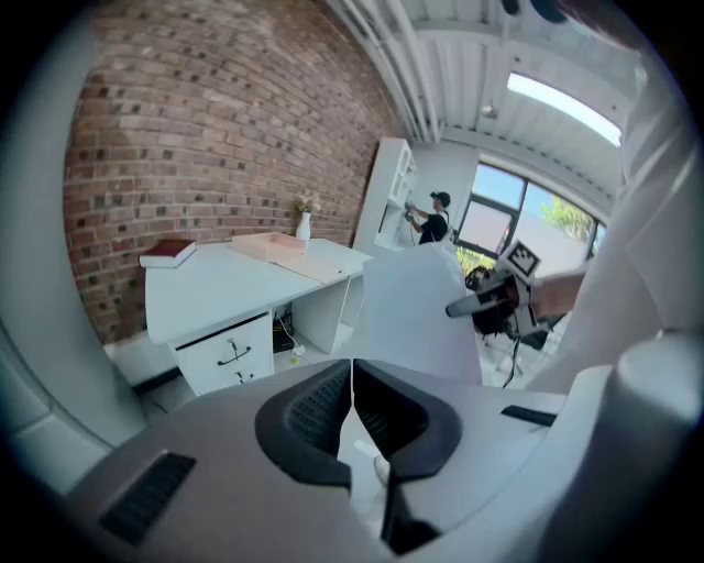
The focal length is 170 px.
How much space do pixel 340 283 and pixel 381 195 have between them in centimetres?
126.6

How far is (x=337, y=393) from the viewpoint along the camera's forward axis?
0.089 meters

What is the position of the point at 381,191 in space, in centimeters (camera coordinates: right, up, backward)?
(29.4, 99.0, -171.8)

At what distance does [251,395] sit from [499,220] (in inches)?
150.28

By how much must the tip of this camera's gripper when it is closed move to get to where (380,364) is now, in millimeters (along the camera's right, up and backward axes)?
(8, 0, 12)

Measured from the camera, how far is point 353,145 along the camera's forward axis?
1.348 meters

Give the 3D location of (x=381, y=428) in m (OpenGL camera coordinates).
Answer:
(0.015, -0.086, -0.077)

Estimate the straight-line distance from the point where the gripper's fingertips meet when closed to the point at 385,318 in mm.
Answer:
207

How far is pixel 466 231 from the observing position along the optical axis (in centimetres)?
274.3

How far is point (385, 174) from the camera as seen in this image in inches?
64.88

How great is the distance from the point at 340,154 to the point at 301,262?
1137 millimetres

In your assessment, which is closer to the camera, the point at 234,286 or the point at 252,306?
the point at 252,306

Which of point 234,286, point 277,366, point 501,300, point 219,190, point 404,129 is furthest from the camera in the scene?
point 404,129

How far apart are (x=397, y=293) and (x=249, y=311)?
0.391m

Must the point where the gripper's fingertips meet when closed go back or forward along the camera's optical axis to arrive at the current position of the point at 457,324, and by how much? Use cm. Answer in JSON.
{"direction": "forward", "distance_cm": 16.2}

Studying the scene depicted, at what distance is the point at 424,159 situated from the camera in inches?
97.61

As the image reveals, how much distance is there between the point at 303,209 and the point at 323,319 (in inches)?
32.05

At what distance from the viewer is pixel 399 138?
2.041m

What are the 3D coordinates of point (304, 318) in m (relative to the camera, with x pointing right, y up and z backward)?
(-0.414, -0.312, -1.308)

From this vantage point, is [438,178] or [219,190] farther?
[438,178]

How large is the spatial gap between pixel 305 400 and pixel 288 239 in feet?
3.435

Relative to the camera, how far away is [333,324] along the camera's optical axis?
3.740 feet

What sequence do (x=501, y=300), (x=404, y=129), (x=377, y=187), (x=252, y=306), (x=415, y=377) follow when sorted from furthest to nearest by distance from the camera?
(x=404, y=129)
(x=377, y=187)
(x=252, y=306)
(x=501, y=300)
(x=415, y=377)

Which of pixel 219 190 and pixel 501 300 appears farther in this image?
pixel 219 190

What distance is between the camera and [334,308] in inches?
43.06

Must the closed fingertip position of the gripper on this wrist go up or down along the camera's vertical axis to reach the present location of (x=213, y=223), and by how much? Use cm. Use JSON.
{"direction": "up", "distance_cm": 35.1}

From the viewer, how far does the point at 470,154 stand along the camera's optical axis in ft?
7.050
